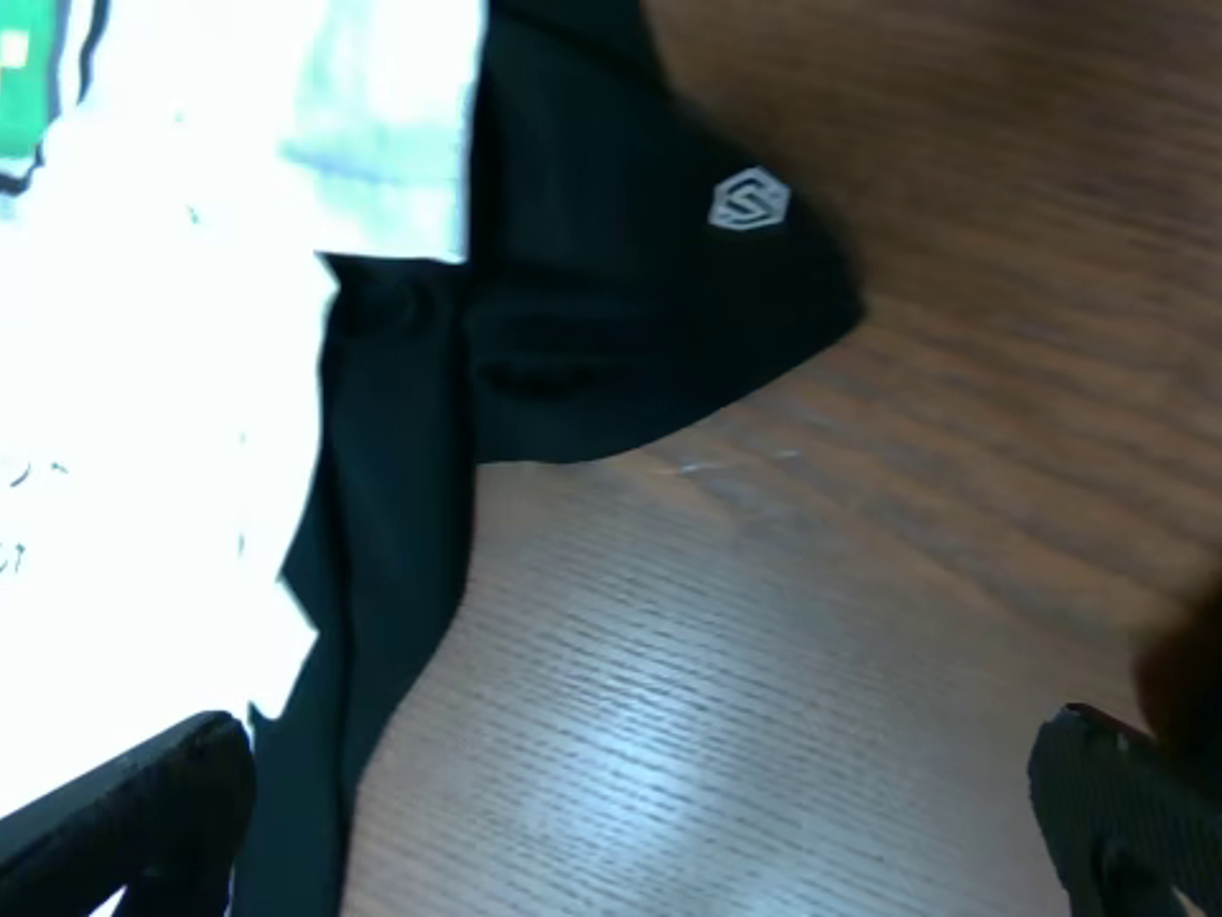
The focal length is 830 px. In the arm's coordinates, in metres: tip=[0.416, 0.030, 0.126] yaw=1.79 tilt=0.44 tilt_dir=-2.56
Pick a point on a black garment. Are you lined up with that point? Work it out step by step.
Black garment: pixel (540, 355)
Where the gripper would land: (724, 561)
Error right in the picture ≈ -0.046 m
Error up in the picture ≈ 0.054 m
Picture right, in the arm's axes = (cos(yaw), sin(yaw)) = (cos(1.79), sin(1.79)) = (-0.217, 0.976)
Picture up, in the arm's axes = (-sin(yaw), cos(yaw)) = (-0.976, -0.217)
Move = error right × picture right + error up × picture up = -0.046 × (-0.217, 0.976) + 0.054 × (-0.976, -0.217) = (-0.043, -0.057) m
Target = tip + move = (0.416, 0.030) + (-0.043, -0.057) = (0.373, -0.027) m
Distance to move = √((-0.043)² + (-0.057)²) = 0.071 m
Lined up (within 0.02 m)? 0.071 ≥ 0.02, so no
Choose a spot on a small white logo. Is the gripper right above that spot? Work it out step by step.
Small white logo: pixel (749, 194)
Where the gripper would land: (724, 561)
Error right in the picture ≈ 0.006 m
Error up in the picture ≈ 0.095 m
Picture right, in the arm's axes = (cos(yaw), sin(yaw)) = (cos(1.79), sin(1.79)) = (-0.217, 0.976)
Picture up, in the arm's axes = (-sin(yaw), cos(yaw)) = (-0.976, -0.217)
Move = error right × picture right + error up × picture up = 0.006 × (-0.217, 0.976) + 0.095 × (-0.976, -0.217) = (-0.094, -0.015) m
Target = tip + move = (0.416, 0.030) + (-0.094, -0.015) = (0.322, 0.015) m
Distance to move = √((-0.094)² + (-0.015)²) = 0.095 m
Lined up (within 0.02 m)? 0.095 ≥ 0.02, so no
